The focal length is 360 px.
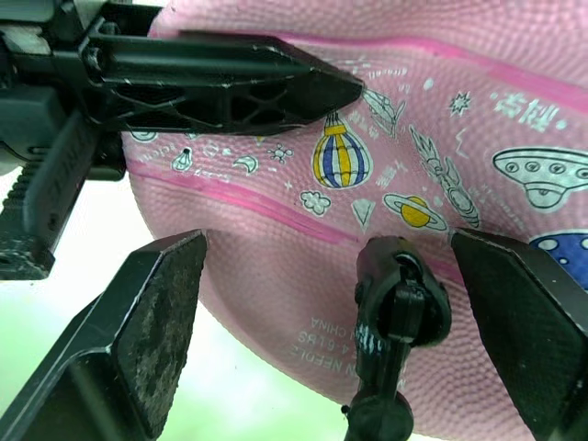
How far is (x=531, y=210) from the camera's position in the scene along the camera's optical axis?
81 mm

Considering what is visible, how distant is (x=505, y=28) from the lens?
75 millimetres

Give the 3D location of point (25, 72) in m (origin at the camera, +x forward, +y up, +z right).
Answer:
(0.088, 0.036, -0.066)

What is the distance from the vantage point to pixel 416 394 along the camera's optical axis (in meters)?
0.100

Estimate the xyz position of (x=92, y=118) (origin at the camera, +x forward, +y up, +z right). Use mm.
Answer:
(98, 27, -55)

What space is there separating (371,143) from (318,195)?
0.90 inches

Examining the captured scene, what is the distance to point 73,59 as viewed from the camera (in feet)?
0.282

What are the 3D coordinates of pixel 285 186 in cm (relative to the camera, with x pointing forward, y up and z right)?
(11.5, 1.0, -0.3)

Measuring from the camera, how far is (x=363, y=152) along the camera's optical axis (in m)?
0.111

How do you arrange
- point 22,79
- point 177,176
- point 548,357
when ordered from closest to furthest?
point 548,357 < point 22,79 < point 177,176

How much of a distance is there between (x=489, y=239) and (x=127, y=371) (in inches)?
3.13

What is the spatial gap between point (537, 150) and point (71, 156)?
0.361 ft

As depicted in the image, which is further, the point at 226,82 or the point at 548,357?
the point at 226,82

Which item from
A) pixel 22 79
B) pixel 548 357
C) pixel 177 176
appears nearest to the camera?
pixel 548 357

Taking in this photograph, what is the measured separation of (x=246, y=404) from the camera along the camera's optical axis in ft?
0.597

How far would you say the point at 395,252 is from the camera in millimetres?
81

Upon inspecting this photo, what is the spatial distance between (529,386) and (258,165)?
0.087 metres

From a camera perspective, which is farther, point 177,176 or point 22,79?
point 177,176

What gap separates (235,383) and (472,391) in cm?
12.6

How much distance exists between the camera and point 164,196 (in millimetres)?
115

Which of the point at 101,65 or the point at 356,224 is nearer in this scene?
the point at 101,65

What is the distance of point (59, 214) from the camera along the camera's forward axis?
8.6cm

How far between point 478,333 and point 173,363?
7.8 centimetres
